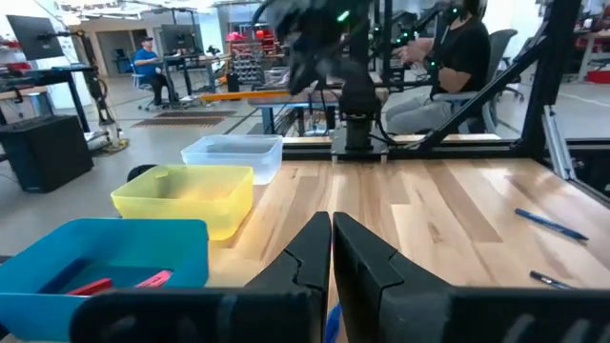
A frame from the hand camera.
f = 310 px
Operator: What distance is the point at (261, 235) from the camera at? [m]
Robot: 0.445 m
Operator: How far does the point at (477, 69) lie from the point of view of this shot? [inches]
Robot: 67.7 in
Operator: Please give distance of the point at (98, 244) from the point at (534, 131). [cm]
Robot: 78.3 cm
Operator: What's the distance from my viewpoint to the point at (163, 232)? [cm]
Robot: 37.2 cm
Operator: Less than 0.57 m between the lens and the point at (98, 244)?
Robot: Yes
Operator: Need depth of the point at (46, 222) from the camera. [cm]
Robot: 221.4 cm
